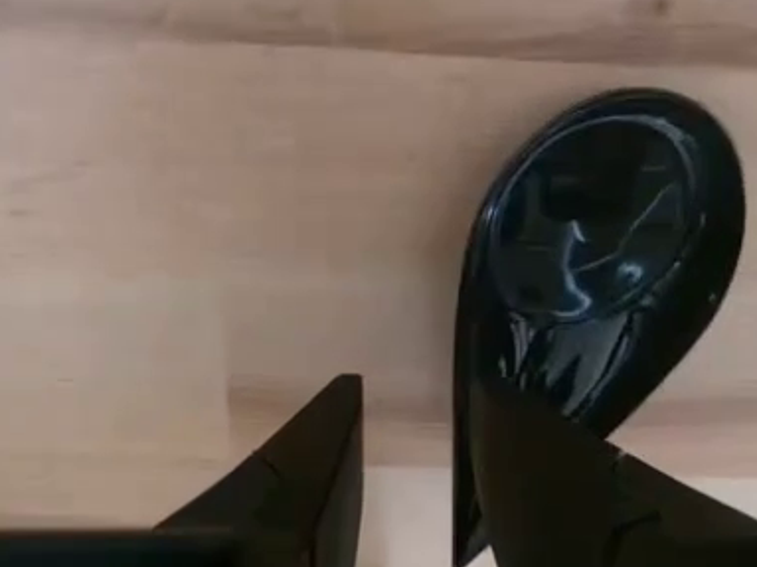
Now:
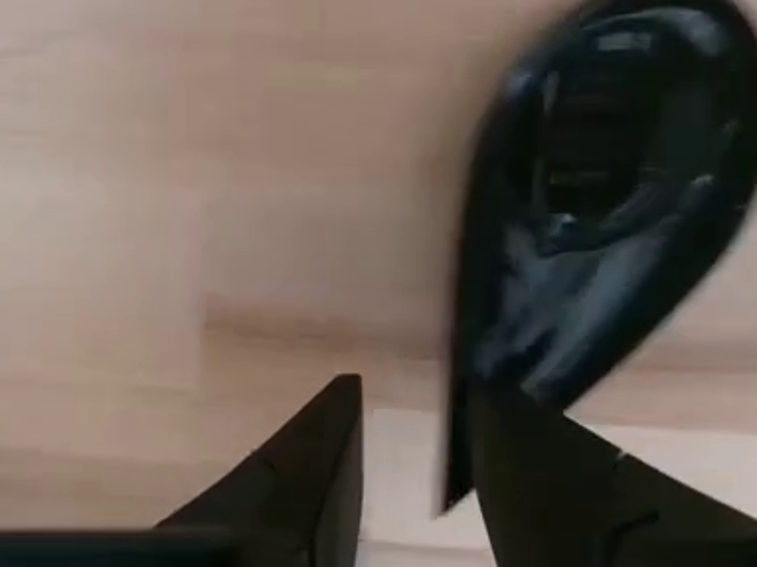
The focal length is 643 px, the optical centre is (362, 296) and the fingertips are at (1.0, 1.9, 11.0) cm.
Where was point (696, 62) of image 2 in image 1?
[667, 161]
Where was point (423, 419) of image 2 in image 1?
[436, 475]
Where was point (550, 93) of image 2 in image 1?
[533, 187]
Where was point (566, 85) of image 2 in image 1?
[549, 187]
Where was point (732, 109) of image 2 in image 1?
[704, 193]
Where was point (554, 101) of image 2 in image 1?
[537, 194]
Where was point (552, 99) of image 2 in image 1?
[535, 192]
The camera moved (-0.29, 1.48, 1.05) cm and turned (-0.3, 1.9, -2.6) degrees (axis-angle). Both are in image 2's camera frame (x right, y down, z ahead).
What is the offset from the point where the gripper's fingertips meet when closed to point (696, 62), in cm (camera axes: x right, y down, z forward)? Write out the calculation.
In image 1: (667, 161)
Lens distortion: small
With the camera's turn undone = (667, 161) rotated by (0.3, -1.9, 2.6) degrees = (647, 173)
Parallax in y = 173 - 62 = 111 px
Pixels from centre = 173 - 296 = -123 px
Depth = (focal length * move down - pixels from centre * move ahead) / parallax = (643 * 1.48 - (-123) * 1.05) / 111 = (951.64 - (-129.15)) / 111 = 1080.79 / 111 = 9.7 cm
Right of the camera = (x - centre x) * depth / focal length = (696 - 362) * 9.7 / 643 = 5.0 cm
Down from the camera = (y - centre y) * depth / focal length = (62 - 296) * 9.7 / 643 = -3.5 cm
Offset = (right, down, depth) - fingertips = (5.0, -3.5, 9.7) - (1.0, 1.9, 11.0) = (4.0, -5.4, -1.3) cm
Would the fingertips close on that exact spot? no
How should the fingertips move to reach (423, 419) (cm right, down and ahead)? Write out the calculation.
In image 1: (436, 475)
Lens distortion: small
With the camera's turn undone = (436, 475) rotated by (0.3, -1.9, 2.6) degrees = (406, 474)
Parallax in y = 474 - 419 = 55 px
Pixels from centre = 474 - 296 = 178 px
Depth = (focal length * move down - pixels from centre * move ahead) / parallax = (643 * 1.48 - 178 * 1.05) / 55 = (951.64 - 186.9) / 55 = 764.74 / 55 = 13.9 cm
Right of the camera = (x - centre x) * depth / focal length = (423 - 362) * 13.9 / 643 = 1.3 cm
Down from the camera = (y - centre y) * depth / focal length = (419 - 296) * 13.9 / 643 = 2.7 cm
Offset = (right, down, depth) - fingertips = (1.3, 2.7, 13.9) - (1.0, 1.9, 11.0) = (0.3, 0.8, 2.9) cm
Would the fingertips close on that exact spot? no
